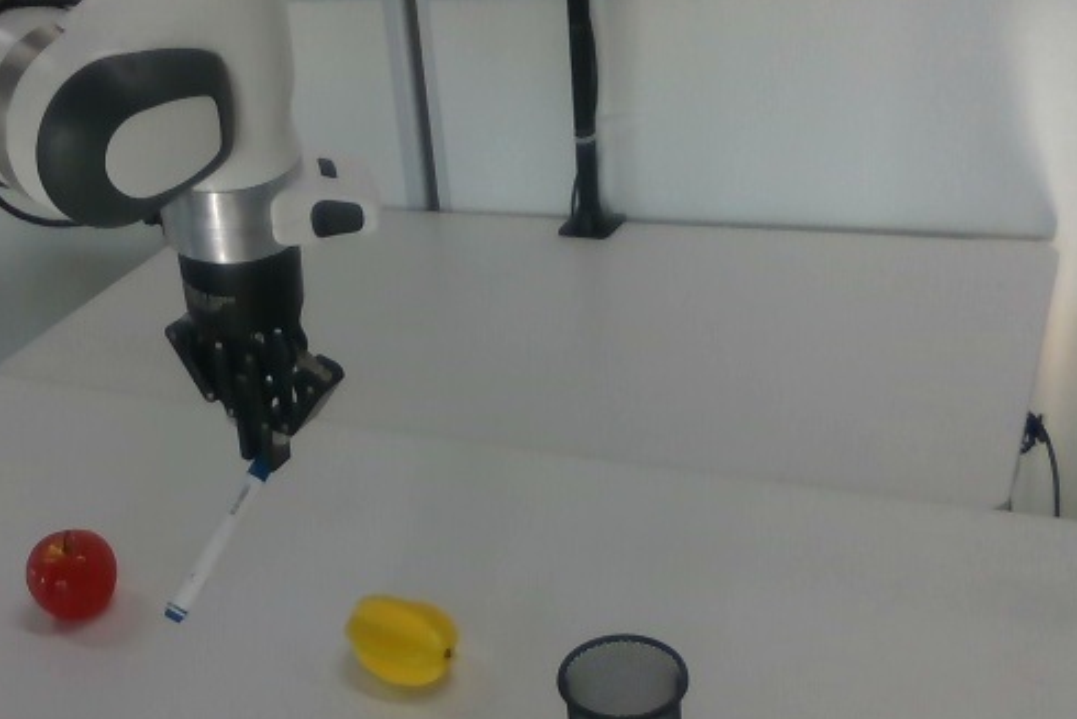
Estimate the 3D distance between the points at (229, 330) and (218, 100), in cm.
16.5
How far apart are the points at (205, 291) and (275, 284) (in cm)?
4.3
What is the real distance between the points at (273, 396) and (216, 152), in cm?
21.0
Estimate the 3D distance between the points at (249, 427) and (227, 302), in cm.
13.2
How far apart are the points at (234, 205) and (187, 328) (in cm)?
15.4
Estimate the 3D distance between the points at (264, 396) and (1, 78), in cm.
27.3
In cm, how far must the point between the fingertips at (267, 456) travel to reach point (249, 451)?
1.3
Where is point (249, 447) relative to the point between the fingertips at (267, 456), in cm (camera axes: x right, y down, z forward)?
-1.1, -0.6, -0.8
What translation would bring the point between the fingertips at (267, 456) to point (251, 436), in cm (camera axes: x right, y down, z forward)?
-1.0, -1.3, -1.0
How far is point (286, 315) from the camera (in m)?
0.829
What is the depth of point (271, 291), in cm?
80.9
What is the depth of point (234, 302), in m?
0.806
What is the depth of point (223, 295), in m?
0.804
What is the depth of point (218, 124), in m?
0.697
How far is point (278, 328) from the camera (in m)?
0.829
